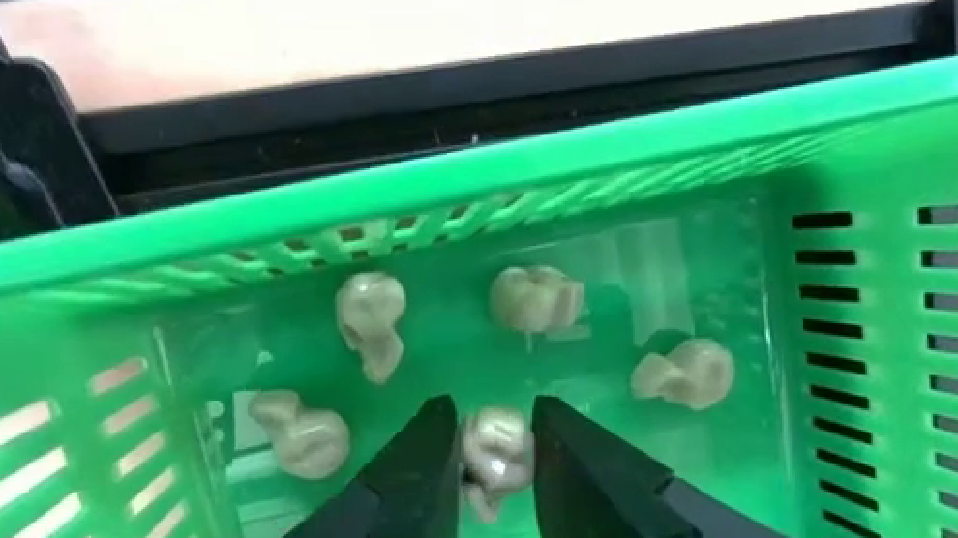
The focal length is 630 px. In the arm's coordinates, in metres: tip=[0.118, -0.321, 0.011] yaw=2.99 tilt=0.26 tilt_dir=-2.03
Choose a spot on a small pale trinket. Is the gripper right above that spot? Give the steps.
Small pale trinket: at (494, 449)
Spot straight below the gripper: (504, 421)
Error right in the picture ~ -0.003 m
Error up in the picture ~ -0.002 m
Picture right, in the arm's axes = (cos(yaw), sin(yaw)) = (cos(2.99), sin(2.99)) = (-0.989, 0.151)
Picture up, in the arm's axes = (-sin(yaw), cos(yaw)) = (-0.151, -0.989)
Move = error right * picture right + error up * picture up = -0.003 * (-0.989, 0.151) + (-0.002) * (-0.151, -0.989) = (0.003, 0.002) m
Goal = tip + move = (0.118, -0.321) + (0.003, 0.002) = (0.121, -0.319) m
Length of the move = sqrt(0.003**2 + 0.002**2) = 0.004 m
Lined up (within 0.02 m)? 0.004 < 0.02, so yes
